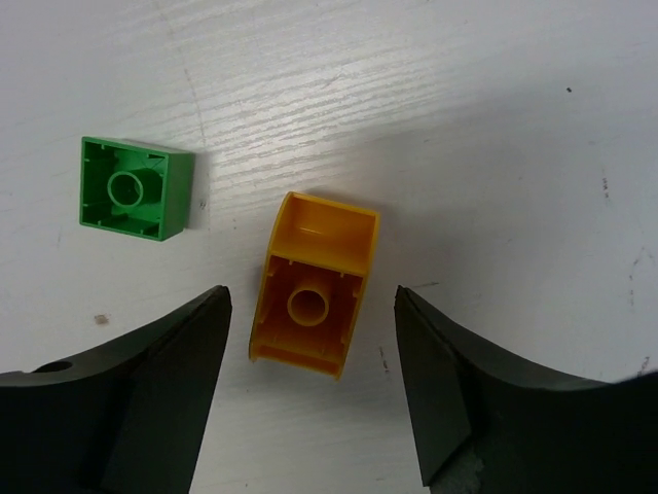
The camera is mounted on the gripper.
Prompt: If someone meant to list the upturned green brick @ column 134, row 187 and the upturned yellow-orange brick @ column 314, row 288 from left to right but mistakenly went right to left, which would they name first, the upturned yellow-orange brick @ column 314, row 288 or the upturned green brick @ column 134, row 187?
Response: the upturned yellow-orange brick

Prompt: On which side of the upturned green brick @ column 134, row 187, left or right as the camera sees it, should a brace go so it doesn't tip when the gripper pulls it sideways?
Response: right

